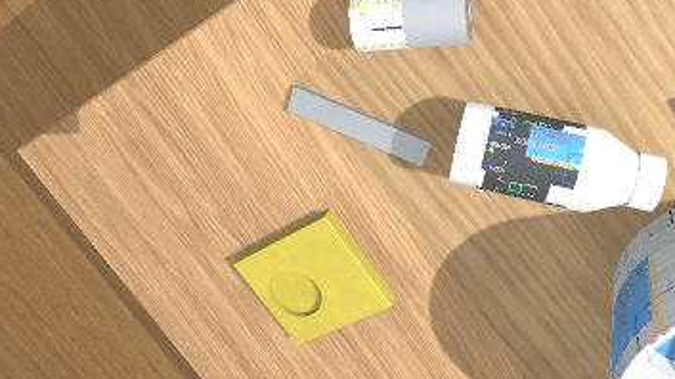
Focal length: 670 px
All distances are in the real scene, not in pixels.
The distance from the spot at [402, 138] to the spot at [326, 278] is 0.118 meters.
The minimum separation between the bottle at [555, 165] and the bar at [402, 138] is 0.016 meters.
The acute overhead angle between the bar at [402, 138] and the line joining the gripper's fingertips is 20 degrees.
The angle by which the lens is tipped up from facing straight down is 32 degrees.
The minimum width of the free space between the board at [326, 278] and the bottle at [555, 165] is 0.093 meters.
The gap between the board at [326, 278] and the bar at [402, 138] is 0.058 meters.
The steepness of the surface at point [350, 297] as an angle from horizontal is 0 degrees.
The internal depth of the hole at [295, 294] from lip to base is 0.006 meters.
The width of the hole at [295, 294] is 0.040 meters.
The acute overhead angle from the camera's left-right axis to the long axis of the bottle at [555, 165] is 6 degrees.
